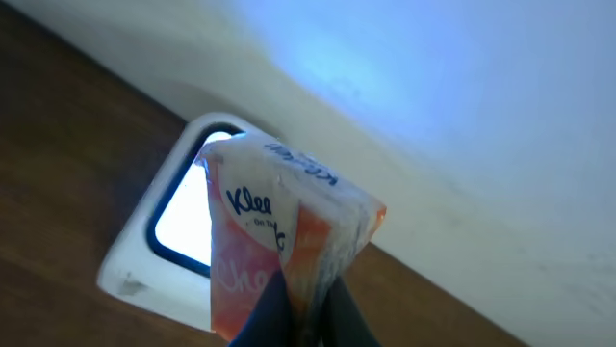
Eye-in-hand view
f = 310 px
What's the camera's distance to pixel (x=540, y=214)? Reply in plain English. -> Along the camera's viewing axis, pixel (x=540, y=214) is 228 mm out.
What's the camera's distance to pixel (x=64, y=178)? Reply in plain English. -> Along the camera's viewing axis, pixel (x=64, y=178) is 219 mm out.
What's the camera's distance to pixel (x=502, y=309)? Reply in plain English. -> Along the camera's viewing axis, pixel (x=502, y=309) is 356 mm out.
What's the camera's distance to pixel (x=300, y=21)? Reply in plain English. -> Along the camera's viewing axis, pixel (x=300, y=21) is 178 mm out.
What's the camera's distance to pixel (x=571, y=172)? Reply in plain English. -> Along the camera's viewing axis, pixel (x=571, y=172) is 193 mm out.
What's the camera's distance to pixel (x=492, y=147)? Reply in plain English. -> Along the camera's viewing axis, pixel (x=492, y=147) is 200 mm out.
